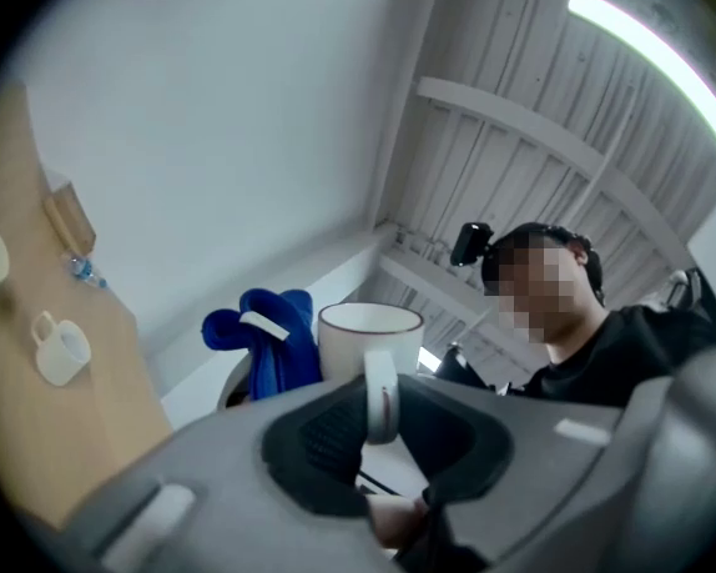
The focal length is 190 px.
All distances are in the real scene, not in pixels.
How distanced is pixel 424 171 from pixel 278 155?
1358mm

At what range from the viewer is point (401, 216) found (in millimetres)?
1998

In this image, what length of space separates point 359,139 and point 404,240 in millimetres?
1266

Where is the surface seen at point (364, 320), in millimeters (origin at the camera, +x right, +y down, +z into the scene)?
(5, 26, 141)

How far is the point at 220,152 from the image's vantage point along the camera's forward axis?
0.591m

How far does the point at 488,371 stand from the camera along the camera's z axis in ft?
7.568

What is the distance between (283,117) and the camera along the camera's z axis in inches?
26.72

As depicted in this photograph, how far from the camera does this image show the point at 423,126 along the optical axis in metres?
1.304

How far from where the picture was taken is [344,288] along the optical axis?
71.30 inches

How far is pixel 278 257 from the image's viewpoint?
1.237 m

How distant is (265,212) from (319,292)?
713mm

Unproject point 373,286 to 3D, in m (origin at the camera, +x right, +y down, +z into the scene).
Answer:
(0.232, 0.000, 2.777)

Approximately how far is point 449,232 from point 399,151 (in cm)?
93.0

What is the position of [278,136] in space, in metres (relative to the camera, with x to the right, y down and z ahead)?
(-0.393, -0.715, 0.730)

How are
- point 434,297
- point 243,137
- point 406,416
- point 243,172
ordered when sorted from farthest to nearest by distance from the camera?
point 434,297
point 243,172
point 243,137
point 406,416

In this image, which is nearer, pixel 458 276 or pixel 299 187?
pixel 299 187

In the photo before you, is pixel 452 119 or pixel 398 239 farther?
pixel 398 239

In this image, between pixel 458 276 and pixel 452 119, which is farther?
pixel 458 276

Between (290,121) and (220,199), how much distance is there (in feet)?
1.621

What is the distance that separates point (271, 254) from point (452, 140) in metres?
1.718

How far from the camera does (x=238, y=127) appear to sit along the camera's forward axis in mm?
576

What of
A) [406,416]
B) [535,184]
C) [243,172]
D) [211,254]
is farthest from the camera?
[535,184]

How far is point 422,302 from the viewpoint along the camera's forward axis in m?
2.386
